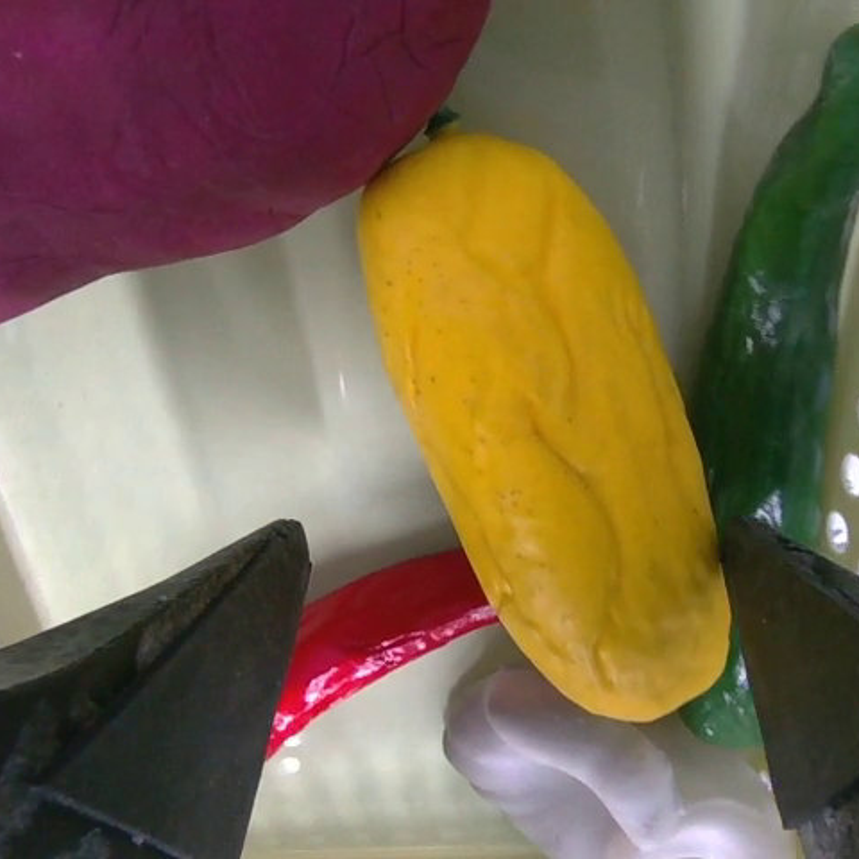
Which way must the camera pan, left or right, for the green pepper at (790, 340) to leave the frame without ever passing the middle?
Left.
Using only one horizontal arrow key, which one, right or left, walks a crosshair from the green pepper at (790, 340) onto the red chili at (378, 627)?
Left.
